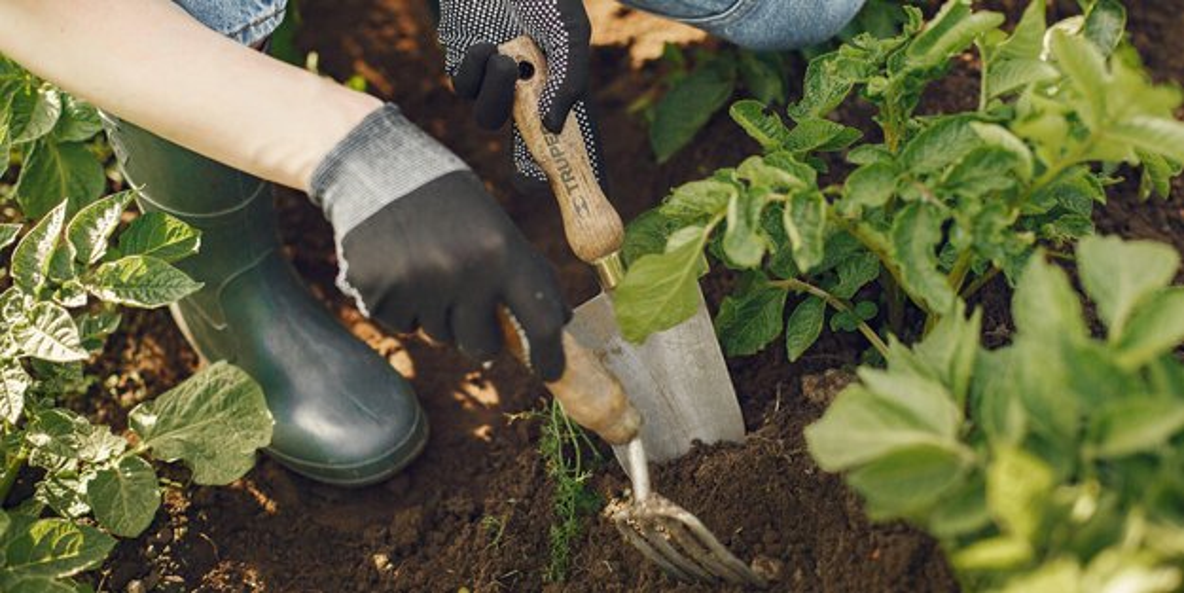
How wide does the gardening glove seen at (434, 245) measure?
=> about 92 millimeters
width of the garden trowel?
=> about 86 millimeters
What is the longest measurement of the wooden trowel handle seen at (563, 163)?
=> about 150 millimeters
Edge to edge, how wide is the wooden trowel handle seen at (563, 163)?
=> about 29 millimeters
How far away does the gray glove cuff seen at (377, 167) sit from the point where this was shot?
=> about 1043 millimeters
